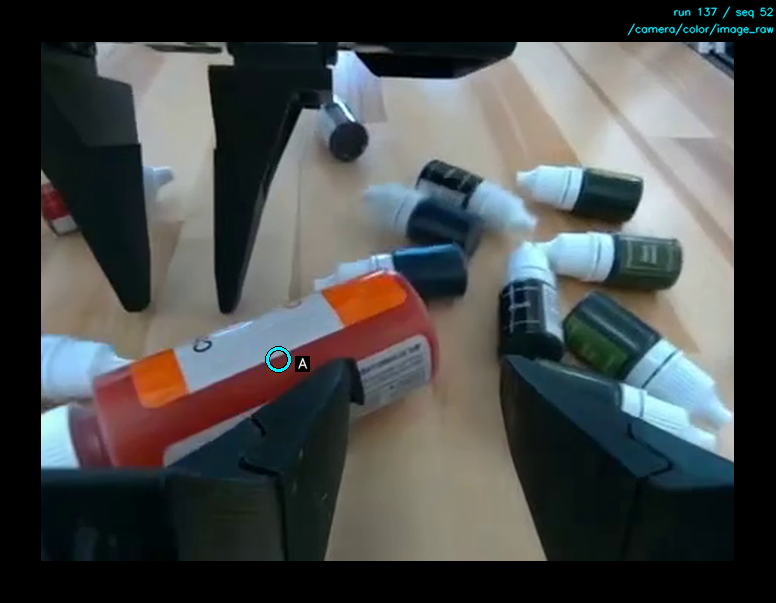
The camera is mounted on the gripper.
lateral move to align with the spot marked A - 3.3 centimetres left.
